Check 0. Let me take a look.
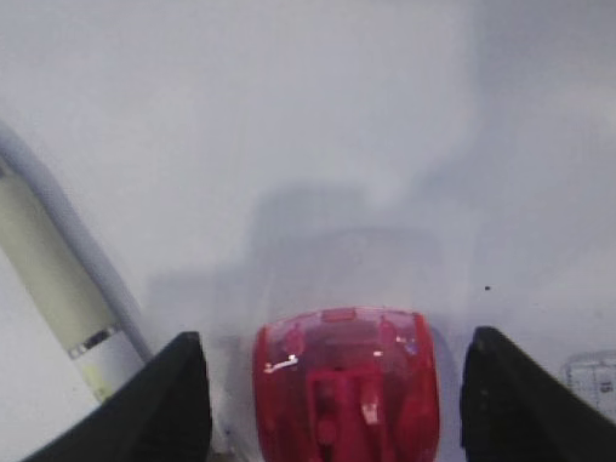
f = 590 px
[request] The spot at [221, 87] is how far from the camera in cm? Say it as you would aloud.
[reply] Thirteen centimetres
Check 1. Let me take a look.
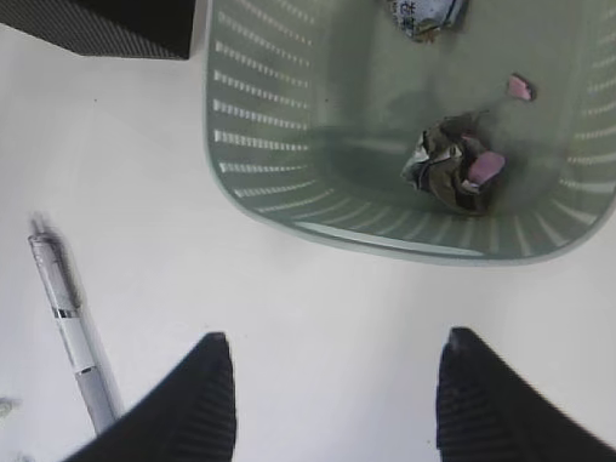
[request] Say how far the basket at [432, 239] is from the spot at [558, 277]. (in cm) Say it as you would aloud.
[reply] Eight centimetres
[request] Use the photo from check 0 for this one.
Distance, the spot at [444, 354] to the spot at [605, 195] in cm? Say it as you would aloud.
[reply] Five centimetres
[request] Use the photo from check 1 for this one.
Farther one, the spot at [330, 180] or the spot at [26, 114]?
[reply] The spot at [26, 114]
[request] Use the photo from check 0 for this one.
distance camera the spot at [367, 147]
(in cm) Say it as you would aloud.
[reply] Thirteen centimetres
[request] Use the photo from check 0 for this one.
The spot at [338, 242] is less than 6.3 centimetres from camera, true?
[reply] No
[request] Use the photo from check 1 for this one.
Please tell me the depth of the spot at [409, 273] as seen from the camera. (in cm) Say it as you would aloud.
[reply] Twenty-nine centimetres
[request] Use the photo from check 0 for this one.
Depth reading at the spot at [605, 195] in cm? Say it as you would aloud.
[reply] Thirteen centimetres
